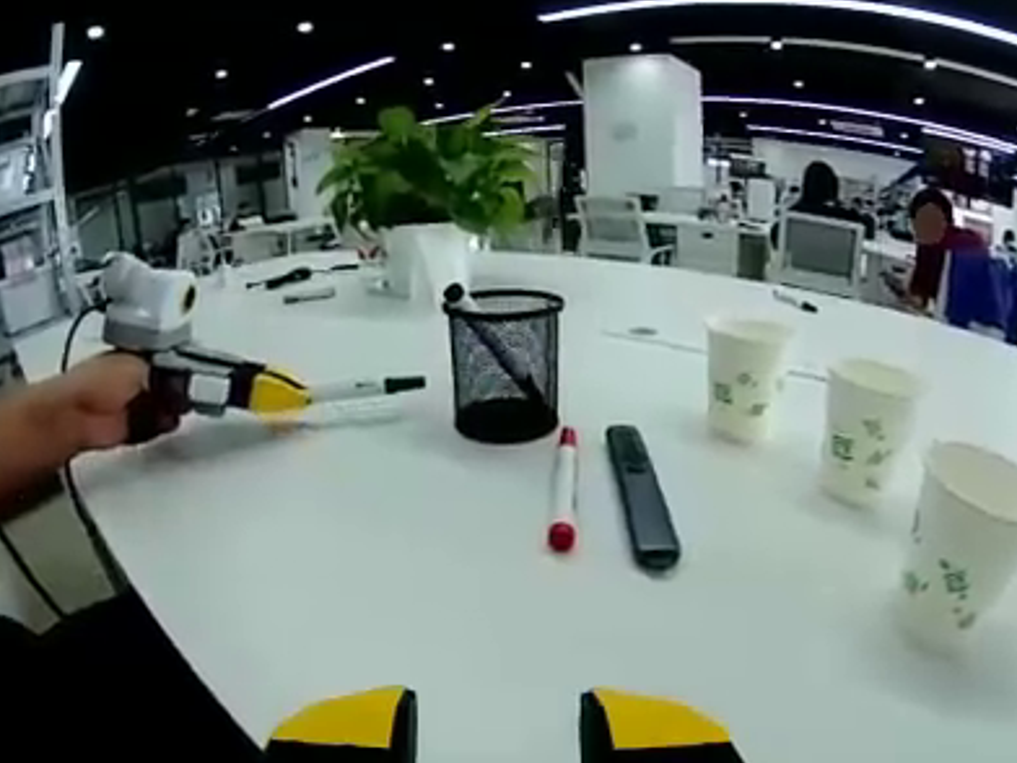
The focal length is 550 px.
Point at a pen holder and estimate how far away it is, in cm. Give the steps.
Location: (504, 333)
Opposite edges: (452, 365), (556, 365)
Size in pixels = 556 - 452 = 104 px
Actual size ~ 7.4 cm
Distance = focal length * actual size / size in pixels = 550 * 7.4 / 104 = 39.1 cm
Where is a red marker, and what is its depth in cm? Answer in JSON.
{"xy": [561, 533], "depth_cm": 27.9}
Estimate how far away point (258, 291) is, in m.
1.169
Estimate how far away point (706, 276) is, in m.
1.073
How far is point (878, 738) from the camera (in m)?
0.149
